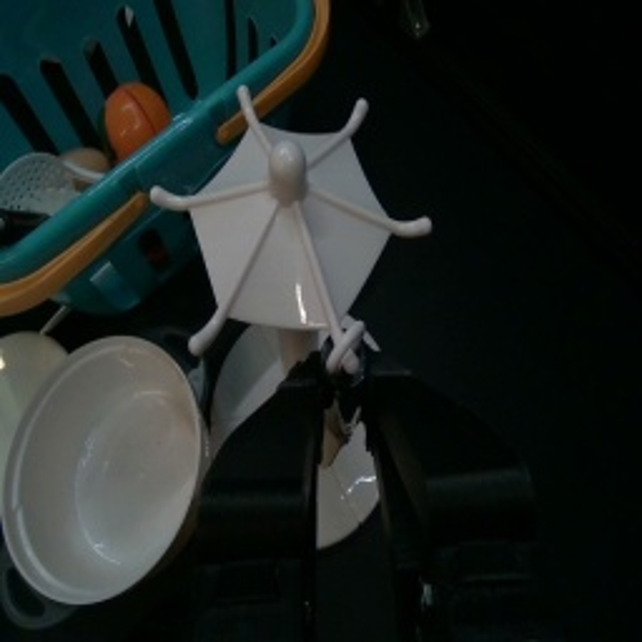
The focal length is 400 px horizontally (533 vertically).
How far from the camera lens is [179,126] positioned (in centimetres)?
21.5

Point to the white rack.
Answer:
[284, 231]

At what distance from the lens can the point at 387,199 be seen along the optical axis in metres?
0.341

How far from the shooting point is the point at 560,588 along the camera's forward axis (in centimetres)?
24.7

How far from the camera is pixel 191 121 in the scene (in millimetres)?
216
